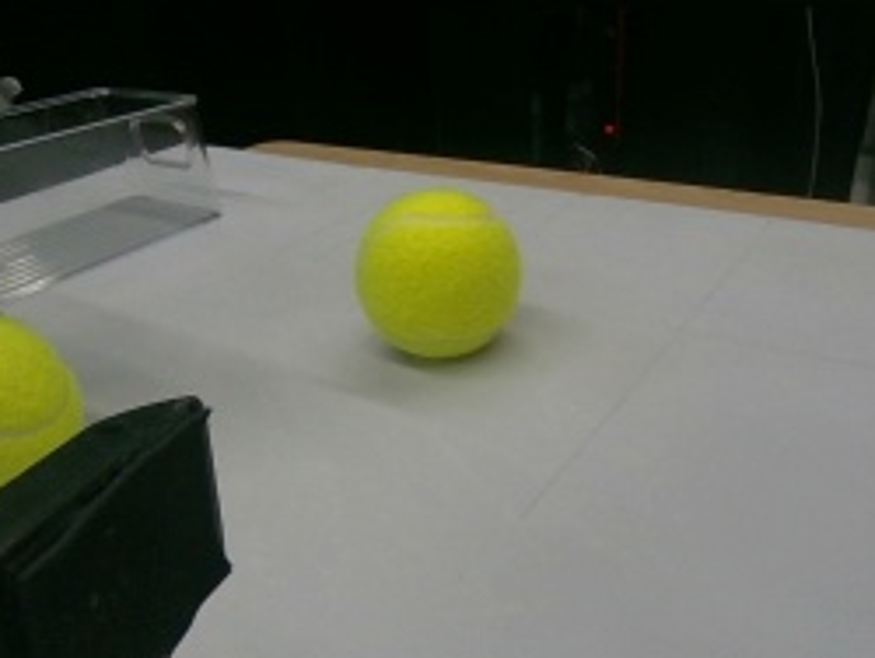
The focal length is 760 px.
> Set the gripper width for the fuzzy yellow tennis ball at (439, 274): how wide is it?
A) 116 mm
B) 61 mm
B
